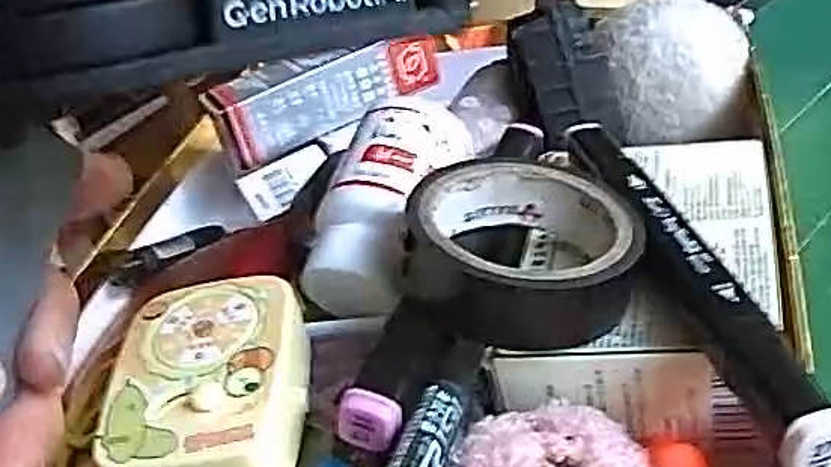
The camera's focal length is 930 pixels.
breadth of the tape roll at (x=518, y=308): 53 millimeters
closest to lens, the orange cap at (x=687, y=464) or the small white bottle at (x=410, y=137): the orange cap
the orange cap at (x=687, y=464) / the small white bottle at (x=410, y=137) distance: 121 millimeters
